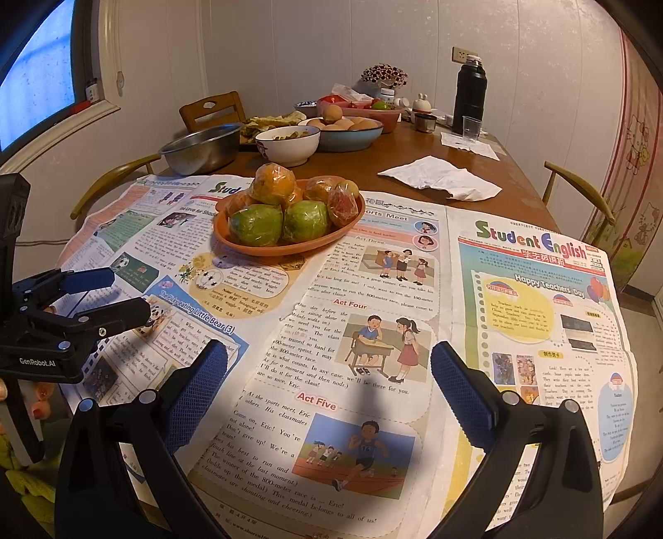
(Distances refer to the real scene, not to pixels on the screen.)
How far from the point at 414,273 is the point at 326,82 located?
119.4cm

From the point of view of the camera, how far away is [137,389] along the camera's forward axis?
0.442 ft

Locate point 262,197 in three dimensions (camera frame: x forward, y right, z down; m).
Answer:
(0.225, -0.062, -0.070)

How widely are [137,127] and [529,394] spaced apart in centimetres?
145.0

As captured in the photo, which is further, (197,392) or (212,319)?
(212,319)

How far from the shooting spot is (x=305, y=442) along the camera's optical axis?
12.1cm

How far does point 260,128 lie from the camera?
521 mm

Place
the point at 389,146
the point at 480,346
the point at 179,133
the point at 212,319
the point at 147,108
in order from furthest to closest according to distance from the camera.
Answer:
the point at 179,133 → the point at 147,108 → the point at 389,146 → the point at 212,319 → the point at 480,346

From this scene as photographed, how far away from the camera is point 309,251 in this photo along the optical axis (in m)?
0.24

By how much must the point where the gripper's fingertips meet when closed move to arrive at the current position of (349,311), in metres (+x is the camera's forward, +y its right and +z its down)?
(0.060, 0.015, -0.008)

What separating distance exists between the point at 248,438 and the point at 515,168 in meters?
0.73

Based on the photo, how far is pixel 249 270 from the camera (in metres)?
0.23

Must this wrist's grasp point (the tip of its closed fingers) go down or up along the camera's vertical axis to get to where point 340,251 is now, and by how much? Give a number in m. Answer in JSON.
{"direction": "up", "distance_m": 0.058}

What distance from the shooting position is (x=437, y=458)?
10.9 centimetres

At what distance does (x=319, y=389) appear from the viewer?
0.15 metres

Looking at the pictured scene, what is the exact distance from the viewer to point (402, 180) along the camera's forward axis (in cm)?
35.7

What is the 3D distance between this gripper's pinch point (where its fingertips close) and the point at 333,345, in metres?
0.04

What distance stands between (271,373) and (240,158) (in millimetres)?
480

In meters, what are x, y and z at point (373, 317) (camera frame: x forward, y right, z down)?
(0.184, 0.033, 0.033)

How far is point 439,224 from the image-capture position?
0.897 feet

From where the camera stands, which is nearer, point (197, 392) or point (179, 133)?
point (197, 392)

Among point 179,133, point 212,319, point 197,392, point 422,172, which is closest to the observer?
point 197,392

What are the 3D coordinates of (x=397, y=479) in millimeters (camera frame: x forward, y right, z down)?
(102, 38, 114)

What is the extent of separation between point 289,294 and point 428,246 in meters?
0.15

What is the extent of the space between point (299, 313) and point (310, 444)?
0.10 m

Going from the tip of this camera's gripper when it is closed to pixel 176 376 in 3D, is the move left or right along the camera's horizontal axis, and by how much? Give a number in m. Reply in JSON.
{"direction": "left", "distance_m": 0.058}

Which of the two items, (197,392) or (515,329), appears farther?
(515,329)
